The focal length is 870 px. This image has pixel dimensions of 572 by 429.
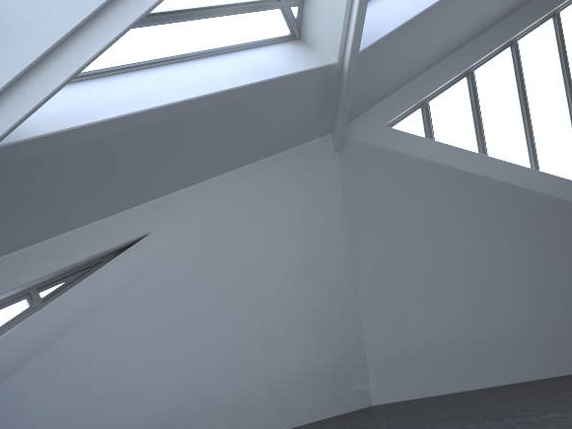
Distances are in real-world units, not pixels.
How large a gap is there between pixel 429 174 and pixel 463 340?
381cm

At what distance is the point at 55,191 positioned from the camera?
12.5 m

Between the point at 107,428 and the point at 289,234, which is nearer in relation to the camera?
the point at 107,428

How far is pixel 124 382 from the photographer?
43.4ft

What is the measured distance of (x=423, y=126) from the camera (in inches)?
808

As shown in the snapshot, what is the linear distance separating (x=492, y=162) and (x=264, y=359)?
25.0 feet

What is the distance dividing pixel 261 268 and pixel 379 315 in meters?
3.74

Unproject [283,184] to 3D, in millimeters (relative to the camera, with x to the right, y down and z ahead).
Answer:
(-45, -591, 17506)

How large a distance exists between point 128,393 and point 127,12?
5.68 meters

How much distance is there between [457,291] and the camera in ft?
63.6

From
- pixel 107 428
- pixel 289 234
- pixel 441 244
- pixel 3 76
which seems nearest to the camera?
pixel 3 76

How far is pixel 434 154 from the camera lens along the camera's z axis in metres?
19.8

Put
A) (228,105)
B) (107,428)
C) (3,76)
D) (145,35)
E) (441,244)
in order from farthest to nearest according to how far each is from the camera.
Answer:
1. (441,244)
2. (228,105)
3. (145,35)
4. (107,428)
5. (3,76)

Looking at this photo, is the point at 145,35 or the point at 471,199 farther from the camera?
the point at 471,199

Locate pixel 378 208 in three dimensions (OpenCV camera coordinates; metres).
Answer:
(2.05, -0.13, 19.36)

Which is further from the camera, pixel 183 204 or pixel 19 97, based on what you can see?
pixel 183 204

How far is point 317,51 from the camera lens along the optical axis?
17.7 meters

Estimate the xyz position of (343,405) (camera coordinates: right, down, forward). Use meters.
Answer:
(1.18, 3.89, 17.74)

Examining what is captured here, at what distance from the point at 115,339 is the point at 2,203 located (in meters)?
2.81

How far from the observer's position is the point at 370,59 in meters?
18.4

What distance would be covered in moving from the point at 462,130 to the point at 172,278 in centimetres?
925

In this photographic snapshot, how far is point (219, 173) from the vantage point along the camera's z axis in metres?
16.1

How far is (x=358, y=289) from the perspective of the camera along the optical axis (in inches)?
747
